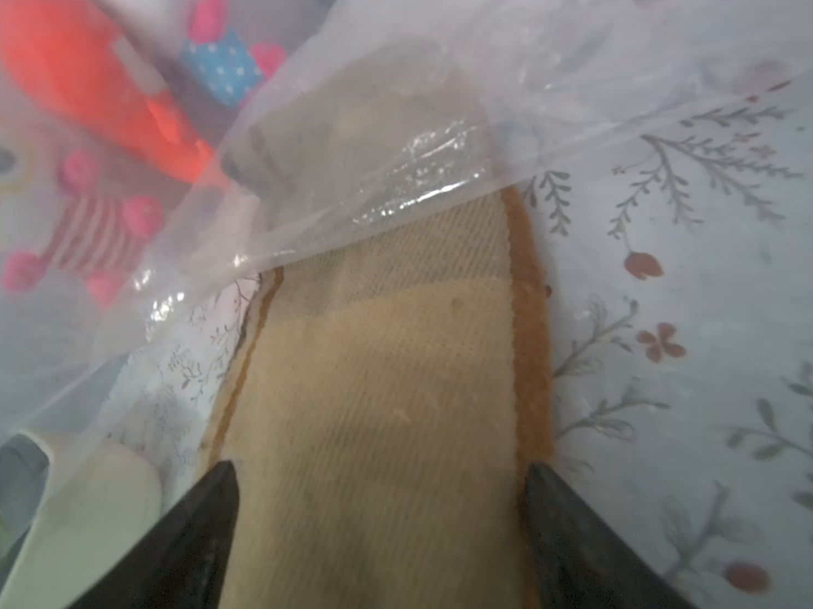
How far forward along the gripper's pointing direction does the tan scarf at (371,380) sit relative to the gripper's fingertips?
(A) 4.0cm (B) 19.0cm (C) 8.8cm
A
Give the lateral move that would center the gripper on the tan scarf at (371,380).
left 0.4cm
